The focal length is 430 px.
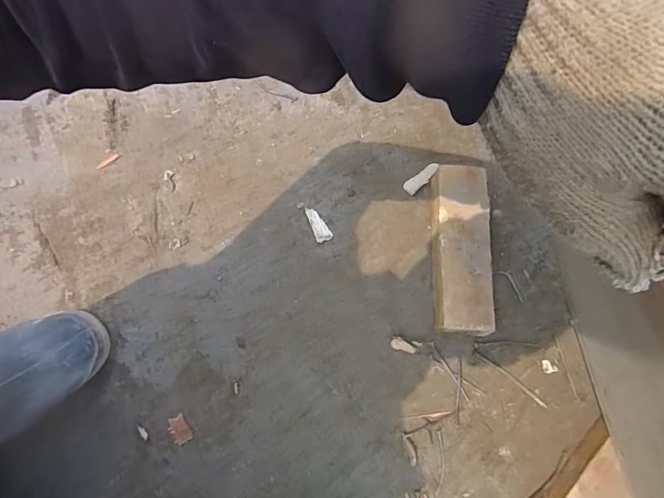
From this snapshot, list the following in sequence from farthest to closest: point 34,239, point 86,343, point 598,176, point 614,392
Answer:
1. point 34,239
2. point 86,343
3. point 614,392
4. point 598,176

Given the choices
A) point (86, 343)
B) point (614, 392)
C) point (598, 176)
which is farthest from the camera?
point (86, 343)

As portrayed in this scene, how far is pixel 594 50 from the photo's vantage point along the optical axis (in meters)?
0.115

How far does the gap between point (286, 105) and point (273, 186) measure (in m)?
0.131

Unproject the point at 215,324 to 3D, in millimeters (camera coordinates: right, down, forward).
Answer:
(-142, 92, 524)

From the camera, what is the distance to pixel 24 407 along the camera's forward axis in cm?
43.9

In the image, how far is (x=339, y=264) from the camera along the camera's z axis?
0.554 meters

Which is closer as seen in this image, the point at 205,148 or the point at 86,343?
the point at 86,343

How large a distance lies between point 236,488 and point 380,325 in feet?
0.793

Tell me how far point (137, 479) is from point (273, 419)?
15.9cm

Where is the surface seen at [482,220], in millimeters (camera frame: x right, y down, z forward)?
(185, -34, 528)

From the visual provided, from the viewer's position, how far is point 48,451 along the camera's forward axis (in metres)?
0.470

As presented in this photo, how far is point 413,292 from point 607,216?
41.2 centimetres

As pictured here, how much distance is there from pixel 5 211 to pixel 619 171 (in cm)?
66.5

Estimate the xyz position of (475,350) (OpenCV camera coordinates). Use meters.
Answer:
(0.175, 0.124, 0.524)

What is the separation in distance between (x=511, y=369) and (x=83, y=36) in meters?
0.523

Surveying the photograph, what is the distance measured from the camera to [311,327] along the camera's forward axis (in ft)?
1.727

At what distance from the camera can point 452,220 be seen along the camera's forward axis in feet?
1.729

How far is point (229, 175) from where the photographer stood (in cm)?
58.7

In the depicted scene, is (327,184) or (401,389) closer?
(401,389)

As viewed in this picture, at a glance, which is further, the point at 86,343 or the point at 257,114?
the point at 257,114

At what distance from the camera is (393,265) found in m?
0.557

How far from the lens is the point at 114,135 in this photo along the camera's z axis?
0.598 metres
